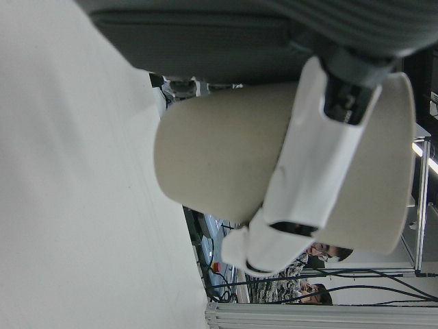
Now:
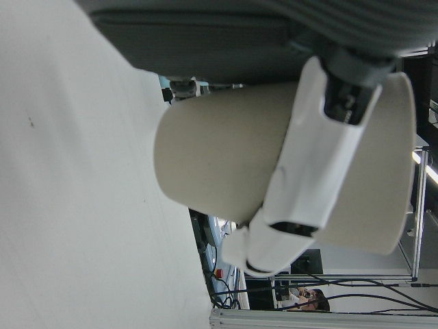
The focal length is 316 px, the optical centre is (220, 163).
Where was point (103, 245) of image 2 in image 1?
[80, 232]
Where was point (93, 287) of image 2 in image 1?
[68, 278]
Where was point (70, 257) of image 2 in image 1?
[38, 244]
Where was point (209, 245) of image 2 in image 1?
[205, 237]
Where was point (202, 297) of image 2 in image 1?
[196, 290]
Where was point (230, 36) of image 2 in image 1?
on the gripper
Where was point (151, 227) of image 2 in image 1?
[137, 216]
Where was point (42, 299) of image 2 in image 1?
[3, 290]
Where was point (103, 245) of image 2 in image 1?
[80, 233]
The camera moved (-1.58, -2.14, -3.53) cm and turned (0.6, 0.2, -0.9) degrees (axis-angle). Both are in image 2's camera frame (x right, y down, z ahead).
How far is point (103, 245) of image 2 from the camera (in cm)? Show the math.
Same point in image 1: (80, 232)
Lens distortion: small
Without the rotation = (80, 232) rotated by (-0.6, -0.2, 0.9) degrees = (77, 233)
Parallax in x = 77 - 103 = -26 px
Pixels from centre = 77 - 220 = -143 px
Depth = (focal length * move right - pixels from centre * move ahead) / parallax = (316 * (-1.58) - (-143) * (-3.53)) / (-26) = (-499.28 - 504.79) / (-26) = -1004.07 / (-26) = 38.6 cm
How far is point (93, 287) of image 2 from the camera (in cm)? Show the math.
Same point in image 1: (68, 278)
Lens distortion: small
Without the rotation = (68, 278) rotated by (-0.6, -0.2, 0.9) degrees = (64, 280)
Parallax in x = 64 - 93 = -29 px
Pixels from centre = 64 - 220 = -156 px
Depth = (focal length * move right - pixels from centre * move ahead) / parallax = (316 * (-1.58) - (-156) * (-3.53)) / (-29) = (-499.28 - 550.68) / (-29) = -1049.96 / (-29) = 36.2 cm
